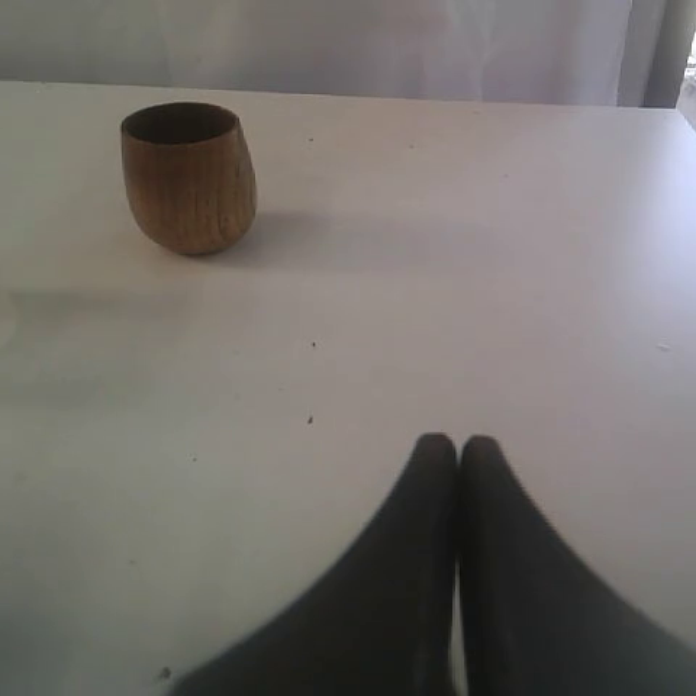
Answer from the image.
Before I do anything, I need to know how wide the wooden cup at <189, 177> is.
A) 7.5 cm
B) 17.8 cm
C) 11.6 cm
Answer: A
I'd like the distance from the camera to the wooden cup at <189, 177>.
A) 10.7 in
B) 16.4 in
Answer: B
